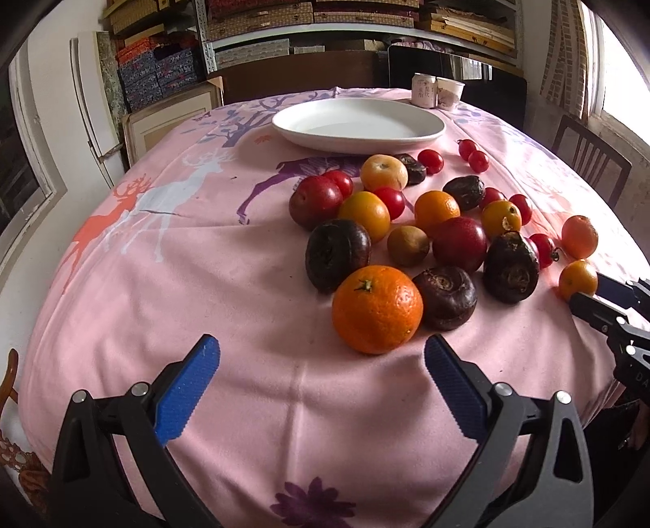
In camera coordinates, the kiwi-like brown fruit at <407, 246> has a depth of 15 cm.
In this image, the depth of the pink tablecloth at <211, 276> is roughly 17 cm.
Measured point to point, the kiwi-like brown fruit at <407, 246> and the pink tablecloth at <211, 276> are 14 cm apart.
The camera is separated from the large orange at <377, 309> by 10 cm.
The camera's distance to the point at <339, 479> comes out to 7 cm.
With the dark wrinkled fruit at <446, 297> set to zero depth, the point at <382, 263> sits at 4 cm.
Seen from the camera, the point at <183, 260> lies at a depth of 18 cm.
